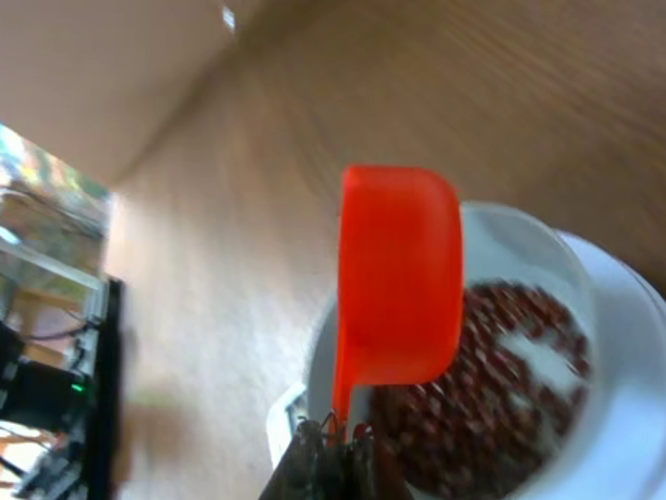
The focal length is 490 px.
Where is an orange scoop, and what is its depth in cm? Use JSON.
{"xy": [401, 233], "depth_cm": 10.2}
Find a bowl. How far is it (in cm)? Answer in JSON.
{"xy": [518, 253], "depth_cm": 18.9}
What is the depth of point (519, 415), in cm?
18.3
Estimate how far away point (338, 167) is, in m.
0.435
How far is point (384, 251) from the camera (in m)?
0.100
